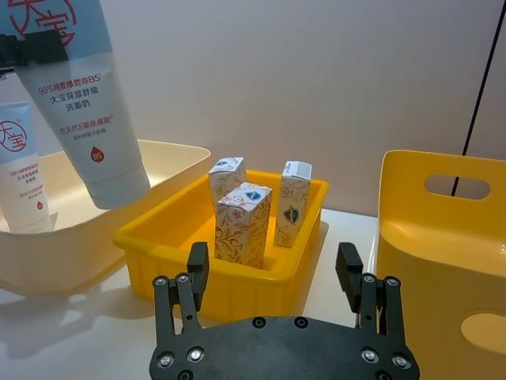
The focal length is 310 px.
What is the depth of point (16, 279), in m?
0.311
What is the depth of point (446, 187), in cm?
45.2
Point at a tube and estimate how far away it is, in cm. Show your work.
Pixel: (76, 93)
Endpoints: (39, 110), (119, 88)
Span in pixels = √((119 − 39)² + (110 − 88)²) = 83 px
Physical span ≈ 5.4 cm
Depth = focal length × physical span ÷ span in pixels = 310 × 5.4 ÷ 83 = 20.2 cm
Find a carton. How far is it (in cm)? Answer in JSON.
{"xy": [243, 210], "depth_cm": 28.6}
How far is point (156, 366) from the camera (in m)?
0.107
